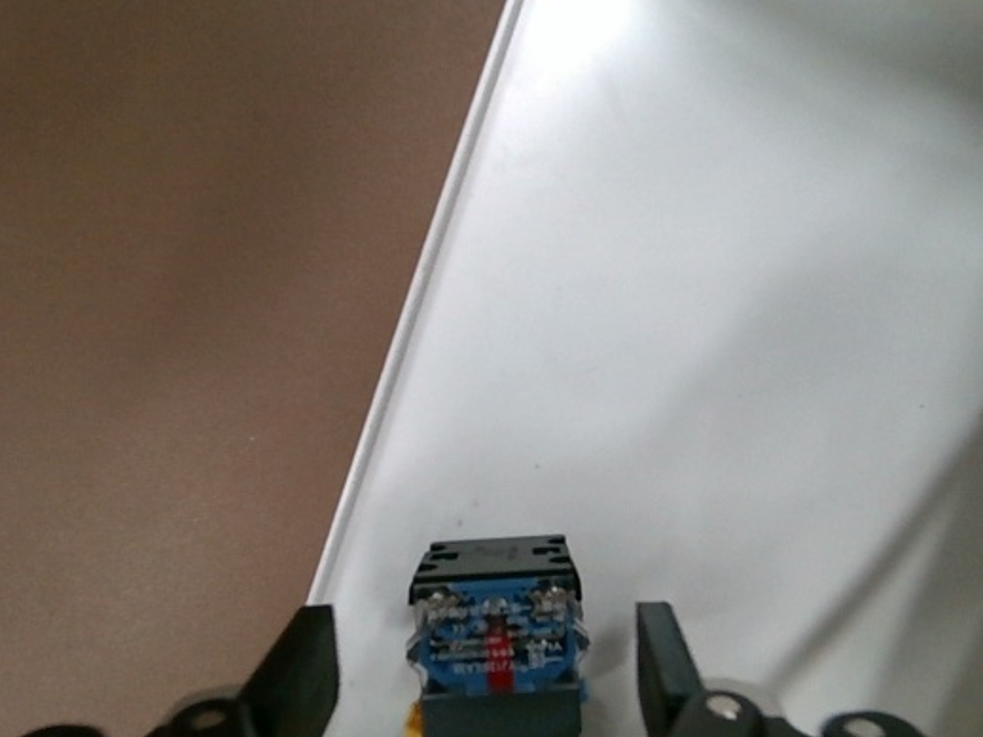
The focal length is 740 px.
how far sideways is the button at (x=493, y=658) from the tool tip
[mm] Number only. Positive means right.
3
Estimate how far from the lens the button at (x=493, y=658) is. [mm] Number only.
147
